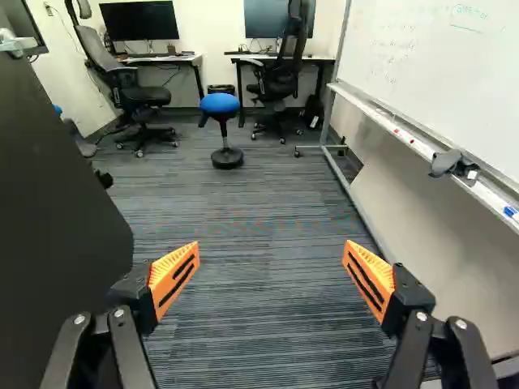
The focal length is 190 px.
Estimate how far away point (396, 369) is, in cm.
7.8
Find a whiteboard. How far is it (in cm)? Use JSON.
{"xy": [436, 60], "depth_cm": 68.8}
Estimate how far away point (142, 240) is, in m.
1.214
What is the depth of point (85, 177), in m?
0.840
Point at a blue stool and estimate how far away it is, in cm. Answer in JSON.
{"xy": [220, 107], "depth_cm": 147.9}
